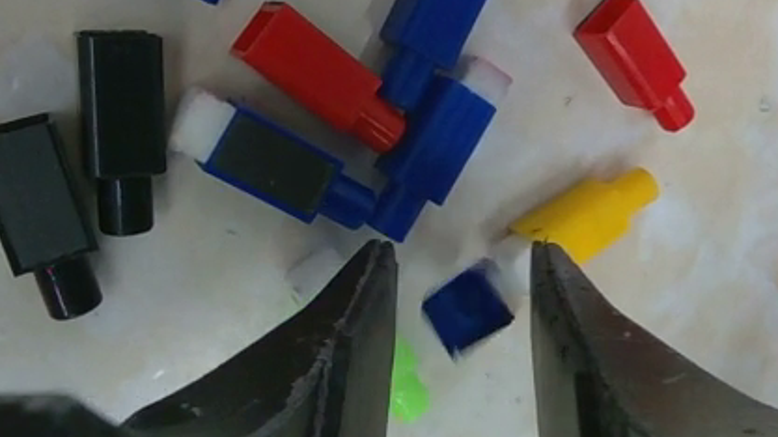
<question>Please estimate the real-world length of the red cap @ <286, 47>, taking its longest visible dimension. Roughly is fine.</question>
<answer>I make the red cap @ <286, 47> about 3 centimeters.</answer>
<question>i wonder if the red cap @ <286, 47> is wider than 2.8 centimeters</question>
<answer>no</answer>
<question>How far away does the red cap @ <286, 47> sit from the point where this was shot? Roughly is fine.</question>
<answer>The camera is 14 centimeters from the red cap @ <286, 47>.</answer>
